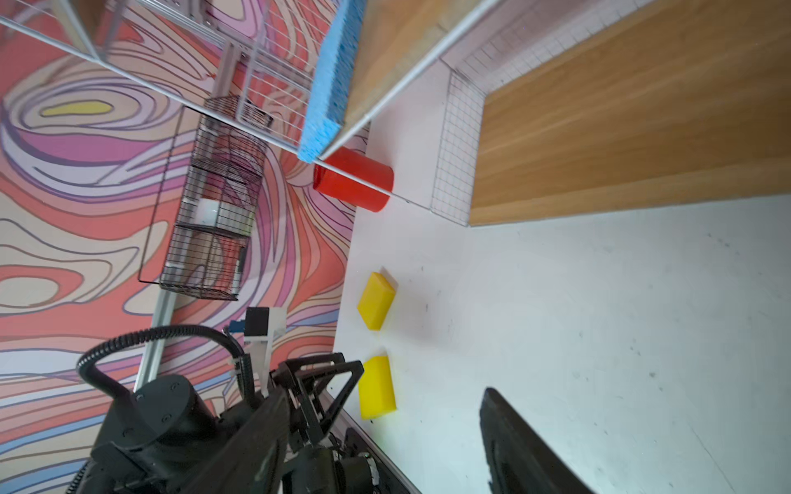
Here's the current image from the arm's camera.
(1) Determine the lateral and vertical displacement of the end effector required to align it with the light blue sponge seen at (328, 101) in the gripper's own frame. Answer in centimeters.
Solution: left 3.5 cm, up 8.5 cm
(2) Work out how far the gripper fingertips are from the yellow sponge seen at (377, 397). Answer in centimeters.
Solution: 42.4 cm
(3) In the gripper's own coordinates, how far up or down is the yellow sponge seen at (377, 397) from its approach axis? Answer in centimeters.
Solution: down 34.0 cm
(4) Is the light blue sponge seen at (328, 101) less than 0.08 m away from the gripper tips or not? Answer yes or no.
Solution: no
